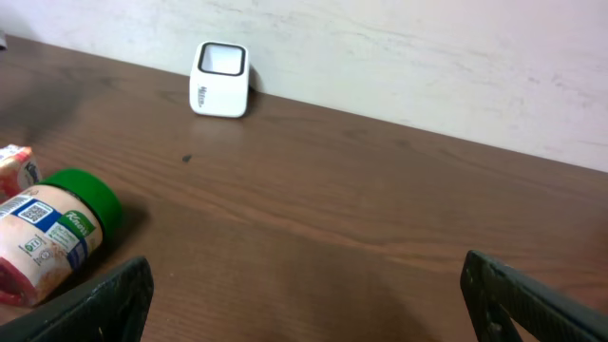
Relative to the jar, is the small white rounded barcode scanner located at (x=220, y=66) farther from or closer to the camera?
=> farther
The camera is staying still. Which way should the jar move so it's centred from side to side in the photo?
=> right
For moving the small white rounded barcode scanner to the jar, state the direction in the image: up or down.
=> down
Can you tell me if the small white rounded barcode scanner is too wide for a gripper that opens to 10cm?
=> no
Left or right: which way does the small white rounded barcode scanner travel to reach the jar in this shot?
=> left
